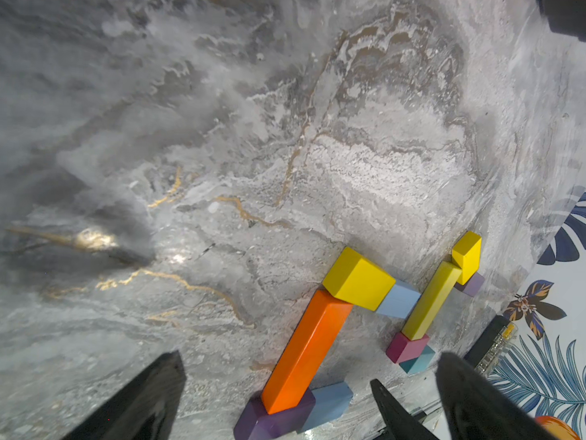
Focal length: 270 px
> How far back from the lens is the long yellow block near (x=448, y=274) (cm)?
Along the camera's viewing axis, the long yellow block near (x=448, y=274) is 28.7 centimeters out.
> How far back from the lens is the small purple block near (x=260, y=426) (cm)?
Along the camera's viewing axis, the small purple block near (x=260, y=426) is 19.1 centimeters out.
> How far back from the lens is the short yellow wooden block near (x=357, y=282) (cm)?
Along the camera's viewing axis, the short yellow wooden block near (x=357, y=282) is 18.0 centimeters out.
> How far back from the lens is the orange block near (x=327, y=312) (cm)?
Along the camera's viewing axis, the orange block near (x=327, y=312) is 17.9 centimeters out.
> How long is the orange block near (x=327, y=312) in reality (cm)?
Measured along its longest side, the orange block near (x=327, y=312) is about 9.2 centimeters.
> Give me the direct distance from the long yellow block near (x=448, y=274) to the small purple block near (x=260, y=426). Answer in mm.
The real-world distance between the long yellow block near (x=448, y=274) and the small purple block near (x=260, y=426) is approximately 222 millimeters.
